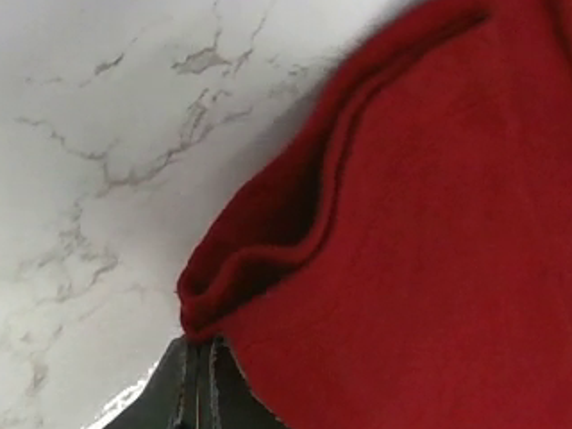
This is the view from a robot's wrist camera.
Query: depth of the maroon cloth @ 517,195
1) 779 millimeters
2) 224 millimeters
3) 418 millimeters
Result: 2
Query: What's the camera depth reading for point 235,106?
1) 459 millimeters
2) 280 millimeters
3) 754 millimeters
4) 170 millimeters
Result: 4
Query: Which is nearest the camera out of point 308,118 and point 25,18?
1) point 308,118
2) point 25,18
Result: 2
